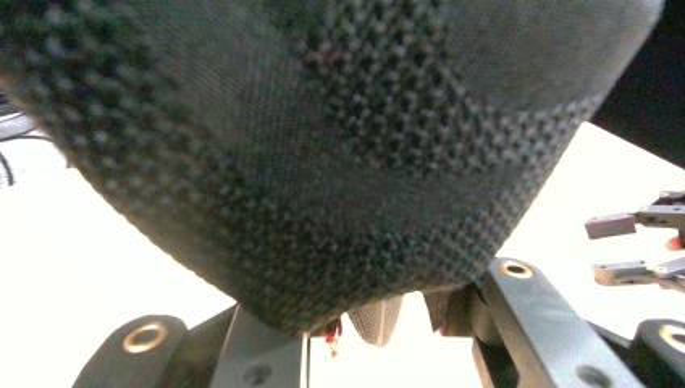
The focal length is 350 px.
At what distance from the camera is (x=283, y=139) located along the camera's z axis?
45 millimetres

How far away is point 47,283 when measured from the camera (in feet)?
0.909

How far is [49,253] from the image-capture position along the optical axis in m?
0.299

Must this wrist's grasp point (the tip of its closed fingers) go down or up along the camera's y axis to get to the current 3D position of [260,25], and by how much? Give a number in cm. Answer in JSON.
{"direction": "up", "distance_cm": 2.7}

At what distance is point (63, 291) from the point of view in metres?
0.279

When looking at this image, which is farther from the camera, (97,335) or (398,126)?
(97,335)

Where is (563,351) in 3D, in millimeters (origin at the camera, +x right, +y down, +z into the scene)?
(33, 24, 53)

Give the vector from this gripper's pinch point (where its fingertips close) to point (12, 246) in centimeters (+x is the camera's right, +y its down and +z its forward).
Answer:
(-28.3, 3.6, 17.5)

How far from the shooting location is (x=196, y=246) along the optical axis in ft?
0.166

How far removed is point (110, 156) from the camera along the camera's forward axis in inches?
1.65

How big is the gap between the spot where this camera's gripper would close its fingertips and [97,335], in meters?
0.267

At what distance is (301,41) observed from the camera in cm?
4.0

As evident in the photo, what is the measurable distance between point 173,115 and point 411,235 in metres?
0.037

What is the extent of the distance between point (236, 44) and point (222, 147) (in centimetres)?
1.2

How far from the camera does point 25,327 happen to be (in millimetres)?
244

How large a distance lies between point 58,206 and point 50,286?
0.104 meters

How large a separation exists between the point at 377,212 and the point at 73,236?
1.233 feet

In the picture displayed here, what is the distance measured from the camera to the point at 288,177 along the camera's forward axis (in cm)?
4.7

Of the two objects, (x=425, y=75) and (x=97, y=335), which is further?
(x=97, y=335)

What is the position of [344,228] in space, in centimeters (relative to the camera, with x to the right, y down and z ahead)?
(0.0, 0.5, 5.2)

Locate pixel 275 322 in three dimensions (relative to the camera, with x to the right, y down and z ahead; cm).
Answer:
(-1.2, 2.2, 6.1)

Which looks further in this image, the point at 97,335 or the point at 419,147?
the point at 97,335

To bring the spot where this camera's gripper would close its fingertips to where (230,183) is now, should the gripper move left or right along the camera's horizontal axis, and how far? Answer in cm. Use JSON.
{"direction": "left", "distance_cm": 2.4}

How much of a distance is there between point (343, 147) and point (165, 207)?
0.97 inches

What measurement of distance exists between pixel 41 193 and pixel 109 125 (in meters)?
0.411
